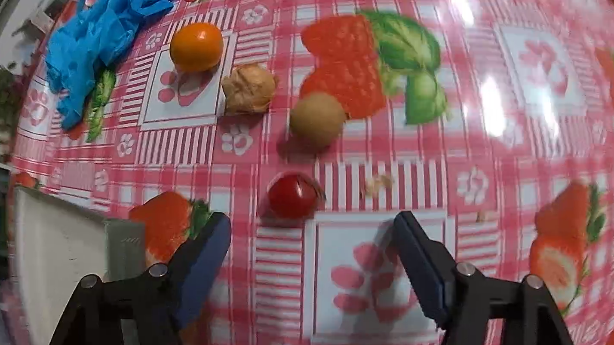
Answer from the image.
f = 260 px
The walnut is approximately 2.7 cm in width.
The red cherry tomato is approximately 2.2 cm in width.
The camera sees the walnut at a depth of 12.7 cm.
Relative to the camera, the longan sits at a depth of 11.8 cm.
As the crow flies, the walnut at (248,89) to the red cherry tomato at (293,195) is 5.7 cm.
